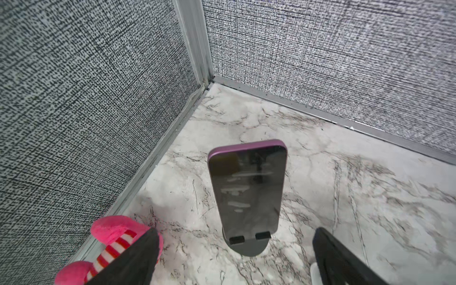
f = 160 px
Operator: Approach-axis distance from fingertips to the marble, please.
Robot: 16.7cm.
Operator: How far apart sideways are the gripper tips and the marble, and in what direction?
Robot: 24.1cm right.
